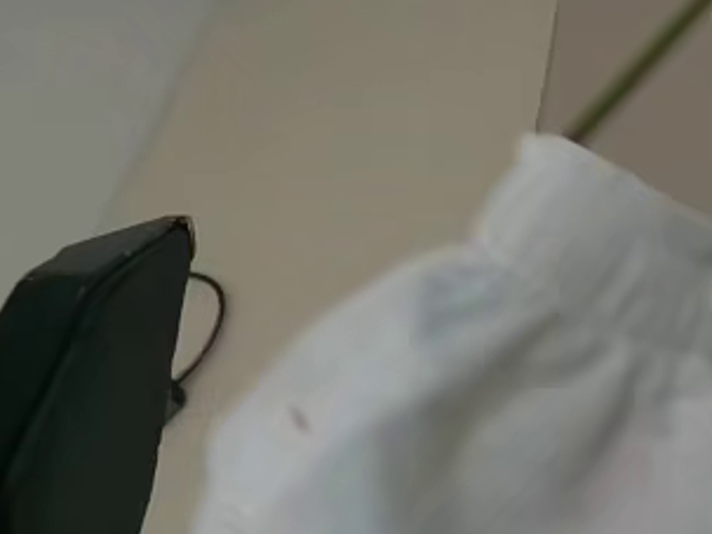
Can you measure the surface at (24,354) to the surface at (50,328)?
0.3 centimeters

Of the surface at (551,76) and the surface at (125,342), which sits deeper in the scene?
The surface at (551,76)

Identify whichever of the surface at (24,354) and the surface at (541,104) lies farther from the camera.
The surface at (541,104)

